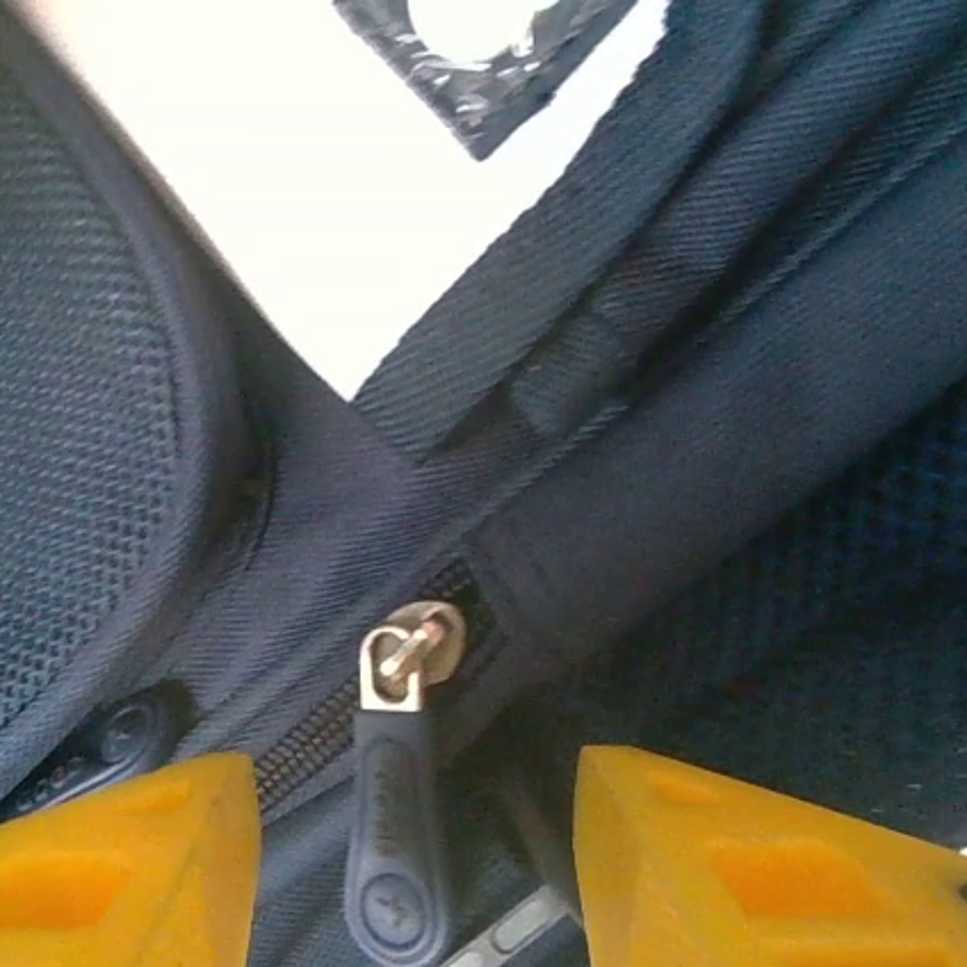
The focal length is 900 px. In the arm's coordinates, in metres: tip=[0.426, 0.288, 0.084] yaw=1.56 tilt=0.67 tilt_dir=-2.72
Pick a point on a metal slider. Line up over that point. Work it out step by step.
Metal slider: pixel (411, 648)
Going straight down, the gripper lands at: (433, 785)
Error right in the picture ≈ -0.003 m
Error up in the picture ≈ 0.015 m
Picture right, in the arm's axes = (cos(yaw), sin(yaw)) = (cos(1.56), sin(1.56)) = (0.011, 1.000)
Picture up, in the arm's axes = (-sin(yaw), cos(yaw)) = (-1.000, 0.011)
Move = error right × picture right + error up × picture up = -0.003 × (0.011, 1.000) + 0.015 × (-1.000, 0.011) = (-0.015, -0.003) m
New position = tip + move = (0.426, 0.288) + (-0.015, -0.003) = (0.411, 0.285) m
Distance to move = √((-0.015)² + (-0.003)²) = 0.015 m
Already lined up (within 0.02 m)? 0.015 < 0.02, so yes
